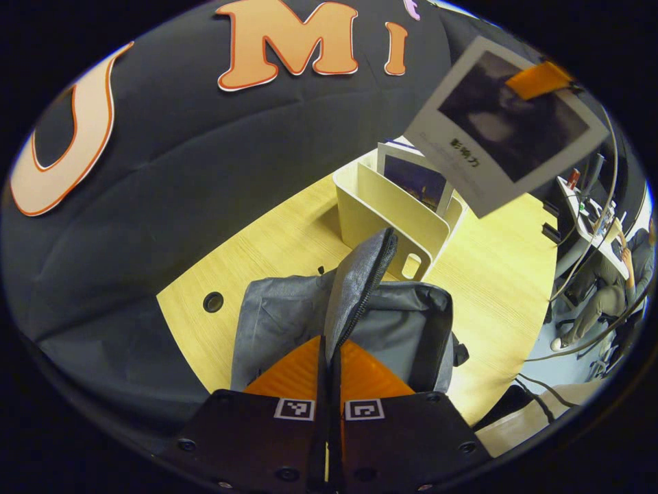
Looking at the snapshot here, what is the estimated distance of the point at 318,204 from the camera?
2.094ft

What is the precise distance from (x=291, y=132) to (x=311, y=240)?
0.32m

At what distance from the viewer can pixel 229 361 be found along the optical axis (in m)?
0.36

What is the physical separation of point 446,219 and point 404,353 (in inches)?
13.91

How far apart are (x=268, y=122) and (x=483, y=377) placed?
0.77m

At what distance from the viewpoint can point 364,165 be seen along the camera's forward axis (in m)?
0.43

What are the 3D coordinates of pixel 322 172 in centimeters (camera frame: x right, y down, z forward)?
(-2.1, -27.9, 68.6)

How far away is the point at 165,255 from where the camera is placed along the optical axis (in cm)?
41.9

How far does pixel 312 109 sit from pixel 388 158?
254mm

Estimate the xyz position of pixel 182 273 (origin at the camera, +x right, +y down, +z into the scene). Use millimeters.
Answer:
(-403, 81, 503)

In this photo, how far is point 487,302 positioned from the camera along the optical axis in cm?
39.3

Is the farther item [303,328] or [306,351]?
[303,328]

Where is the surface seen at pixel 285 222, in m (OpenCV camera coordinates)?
(-0.122, -0.078, 0.600)

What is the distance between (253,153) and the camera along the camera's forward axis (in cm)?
42.6

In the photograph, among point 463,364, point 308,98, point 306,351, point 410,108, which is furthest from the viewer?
point 410,108

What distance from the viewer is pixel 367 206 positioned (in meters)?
0.38

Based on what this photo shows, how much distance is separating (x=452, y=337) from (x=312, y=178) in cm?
62.7

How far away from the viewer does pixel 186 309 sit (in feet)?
1.47

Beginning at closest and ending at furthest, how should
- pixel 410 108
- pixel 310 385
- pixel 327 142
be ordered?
pixel 310 385, pixel 327 142, pixel 410 108

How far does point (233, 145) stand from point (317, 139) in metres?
0.26

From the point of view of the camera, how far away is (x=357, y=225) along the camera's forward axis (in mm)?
446

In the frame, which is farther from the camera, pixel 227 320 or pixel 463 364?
pixel 227 320

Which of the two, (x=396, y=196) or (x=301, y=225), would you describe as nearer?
(x=396, y=196)
